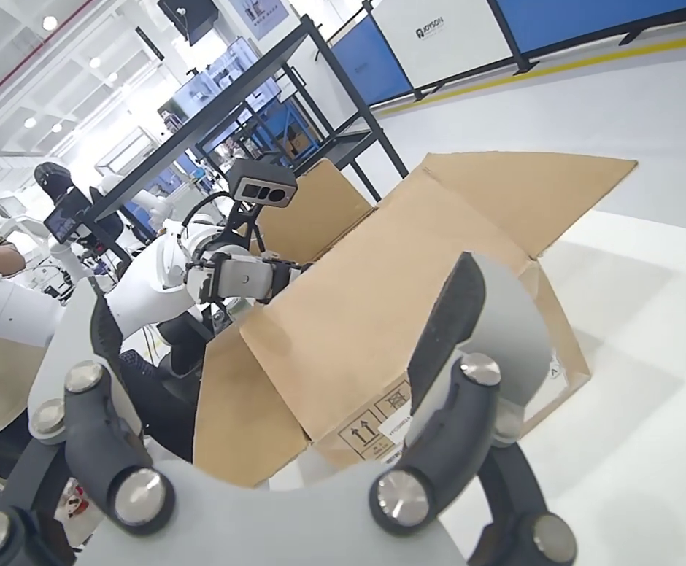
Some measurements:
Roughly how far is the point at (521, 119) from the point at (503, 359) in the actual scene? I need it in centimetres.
250.8
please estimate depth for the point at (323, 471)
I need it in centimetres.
47.1
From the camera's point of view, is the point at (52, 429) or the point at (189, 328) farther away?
point at (189, 328)
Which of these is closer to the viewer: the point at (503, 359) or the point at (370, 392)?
point at (503, 359)
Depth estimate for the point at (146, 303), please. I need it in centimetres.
46.4
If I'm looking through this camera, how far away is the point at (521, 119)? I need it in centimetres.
215.0
